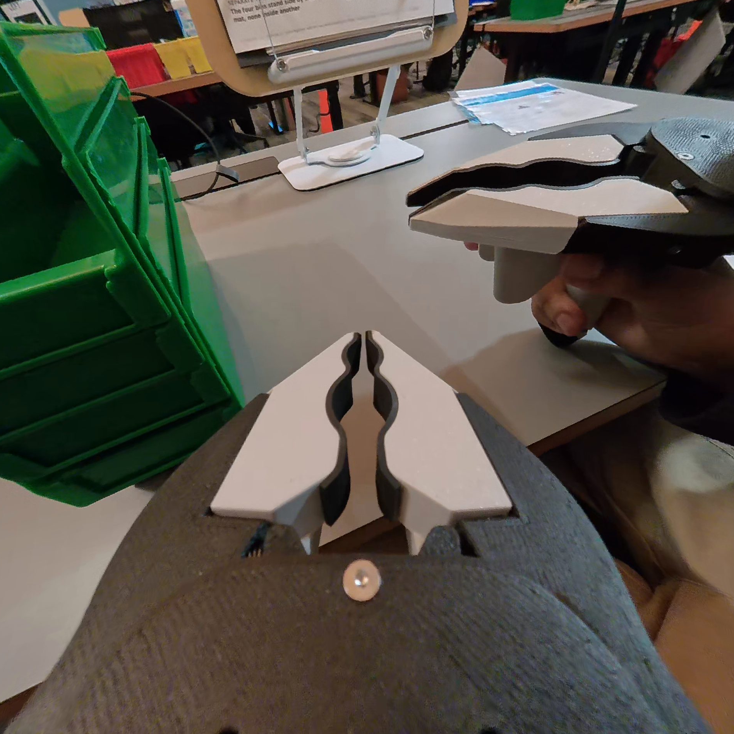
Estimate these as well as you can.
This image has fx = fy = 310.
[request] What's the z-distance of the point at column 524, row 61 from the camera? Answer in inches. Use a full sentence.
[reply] Measured from the camera, the point at column 524, row 61 is 82.0in away.
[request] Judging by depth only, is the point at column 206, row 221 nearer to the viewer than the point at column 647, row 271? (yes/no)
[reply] no
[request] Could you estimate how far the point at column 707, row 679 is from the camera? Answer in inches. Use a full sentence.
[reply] The distance between the lens and the point at column 707, row 679 is 6.4in.
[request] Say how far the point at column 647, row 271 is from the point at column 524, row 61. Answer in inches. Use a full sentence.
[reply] The straight-line distance between the point at column 647, row 271 and the point at column 524, row 61 is 115.1in.
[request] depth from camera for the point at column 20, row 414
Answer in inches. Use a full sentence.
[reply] The point at column 20, row 414 is at a depth of 4.7in.
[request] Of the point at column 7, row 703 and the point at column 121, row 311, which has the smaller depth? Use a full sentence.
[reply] Of the point at column 7, row 703 and the point at column 121, row 311, nearest the camera position is the point at column 121, row 311.
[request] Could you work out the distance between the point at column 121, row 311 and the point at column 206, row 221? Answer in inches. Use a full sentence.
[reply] Between the point at column 121, row 311 and the point at column 206, row 221, the distance is 16.2in.
